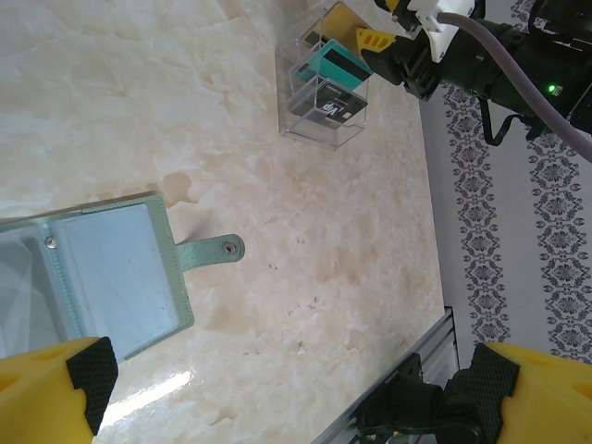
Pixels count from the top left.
| farther from camera (the surface at x=260, y=178 vs the surface at x=178, y=60) | surface at x=260, y=178 |
| farther from camera (the surface at x=495, y=99 vs the surface at x=128, y=340) | surface at x=495, y=99 |
| farther from camera (the surface at x=81, y=411 vs the surface at x=415, y=193) | surface at x=415, y=193 |
| the surface at x=504, y=317 z-depth (centimeters) | 70.6 |
| the surface at x=415, y=193–the surface at x=260, y=178 distance (centimeters) | 40.4 |
